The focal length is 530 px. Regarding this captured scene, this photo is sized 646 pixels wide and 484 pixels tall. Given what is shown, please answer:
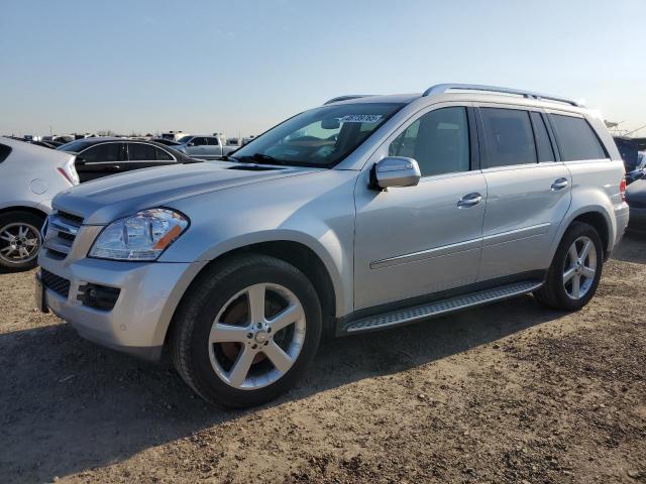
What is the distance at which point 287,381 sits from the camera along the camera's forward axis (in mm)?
2971

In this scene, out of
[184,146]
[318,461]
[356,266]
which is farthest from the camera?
[184,146]

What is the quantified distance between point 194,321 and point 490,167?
241 cm

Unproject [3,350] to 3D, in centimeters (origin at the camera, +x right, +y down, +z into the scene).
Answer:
(-216, 73, 357)

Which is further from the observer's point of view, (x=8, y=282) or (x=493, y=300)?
(x=8, y=282)

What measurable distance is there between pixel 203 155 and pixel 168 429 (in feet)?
72.4

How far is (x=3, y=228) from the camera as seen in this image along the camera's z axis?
544 cm

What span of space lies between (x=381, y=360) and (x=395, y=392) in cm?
46

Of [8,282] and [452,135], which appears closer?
[452,135]

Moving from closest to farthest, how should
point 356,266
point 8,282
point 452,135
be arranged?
point 356,266 < point 452,135 < point 8,282

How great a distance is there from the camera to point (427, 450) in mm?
2537

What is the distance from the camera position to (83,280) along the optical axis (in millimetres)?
2631

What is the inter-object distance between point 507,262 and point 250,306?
215cm

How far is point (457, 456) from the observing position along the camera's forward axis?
250 cm

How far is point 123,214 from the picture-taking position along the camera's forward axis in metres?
2.66

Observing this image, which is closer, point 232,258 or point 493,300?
point 232,258

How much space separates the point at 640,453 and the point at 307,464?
161 centimetres

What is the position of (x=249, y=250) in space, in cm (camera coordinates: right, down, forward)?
(-39, 5, 285)

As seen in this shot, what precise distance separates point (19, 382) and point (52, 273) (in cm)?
76

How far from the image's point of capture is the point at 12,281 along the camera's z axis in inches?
205

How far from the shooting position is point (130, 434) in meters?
2.63

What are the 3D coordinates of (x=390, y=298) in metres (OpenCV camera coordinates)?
(0.43, 0.36, 3.35)

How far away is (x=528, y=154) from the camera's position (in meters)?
4.20
